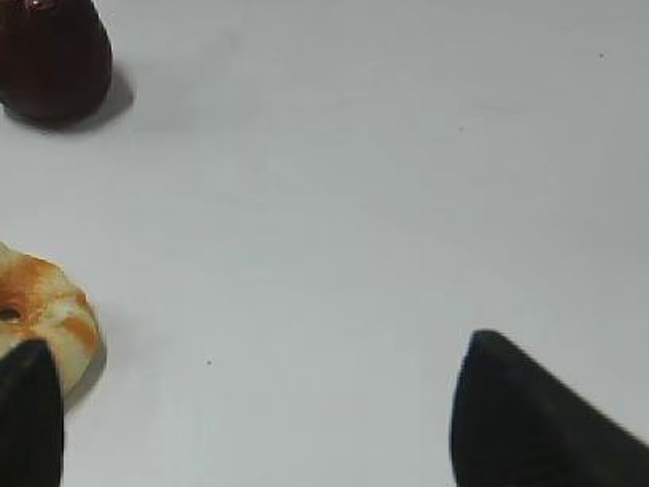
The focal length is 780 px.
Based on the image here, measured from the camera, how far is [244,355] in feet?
1.20

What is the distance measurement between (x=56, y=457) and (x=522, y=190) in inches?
13.87

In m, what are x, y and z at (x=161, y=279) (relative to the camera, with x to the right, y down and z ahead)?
(-0.083, 0.018, 0.391)

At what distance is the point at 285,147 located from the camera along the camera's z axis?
17.57 inches

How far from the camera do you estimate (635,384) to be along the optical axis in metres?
0.36

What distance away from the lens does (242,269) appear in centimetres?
39.5

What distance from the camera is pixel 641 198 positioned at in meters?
0.43

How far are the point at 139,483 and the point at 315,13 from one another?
1.068 ft

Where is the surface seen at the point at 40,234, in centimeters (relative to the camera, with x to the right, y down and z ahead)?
(-15.1, -0.5, 40.7)

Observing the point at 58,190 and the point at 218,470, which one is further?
the point at 58,190

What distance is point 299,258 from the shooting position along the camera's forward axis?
15.73 inches

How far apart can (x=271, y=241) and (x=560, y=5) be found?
0.868 ft

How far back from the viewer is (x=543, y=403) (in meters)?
0.10

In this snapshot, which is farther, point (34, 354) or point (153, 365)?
point (153, 365)

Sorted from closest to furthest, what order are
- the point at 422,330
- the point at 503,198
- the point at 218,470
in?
the point at 218,470 → the point at 422,330 → the point at 503,198

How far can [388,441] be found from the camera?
1.123 feet

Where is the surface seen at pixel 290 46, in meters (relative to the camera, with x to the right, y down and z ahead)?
(-0.022, -0.126, 0.498)

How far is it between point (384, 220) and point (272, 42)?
0.16 meters

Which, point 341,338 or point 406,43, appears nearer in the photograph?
point 341,338

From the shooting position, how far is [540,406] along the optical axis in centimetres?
9.8

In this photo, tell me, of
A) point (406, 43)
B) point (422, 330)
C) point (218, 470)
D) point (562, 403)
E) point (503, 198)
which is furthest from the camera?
point (406, 43)

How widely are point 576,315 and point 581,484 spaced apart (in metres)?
0.31

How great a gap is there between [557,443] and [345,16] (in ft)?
1.50
